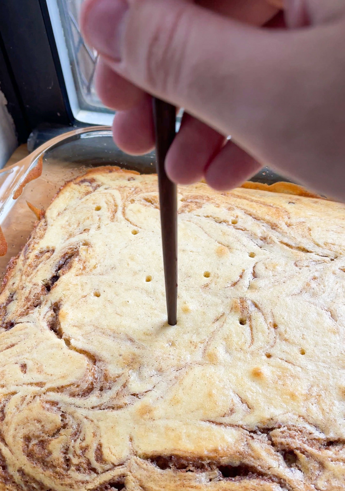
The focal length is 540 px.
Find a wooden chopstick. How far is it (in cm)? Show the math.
Position in the image: (166, 203)
Edges: (162, 101), (172, 325)
Apparent size = √((172 - 162)² + (325 - 101)²) = 224 px
Real size ≈ 10.5 cm
Distance = focal length × real size / apparent size = 540 × 10.5 / 224 = 25.3 cm
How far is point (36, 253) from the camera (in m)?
0.376
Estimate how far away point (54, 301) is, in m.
0.345
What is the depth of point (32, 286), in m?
0.355
